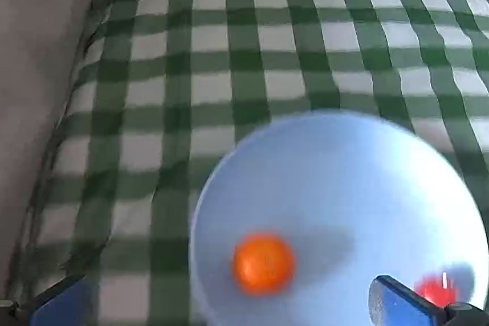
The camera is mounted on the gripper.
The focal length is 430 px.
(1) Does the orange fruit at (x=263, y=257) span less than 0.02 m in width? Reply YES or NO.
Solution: NO
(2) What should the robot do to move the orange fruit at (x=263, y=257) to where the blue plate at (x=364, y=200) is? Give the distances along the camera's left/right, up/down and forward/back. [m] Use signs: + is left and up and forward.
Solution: -0.075, 0.030, 0.046
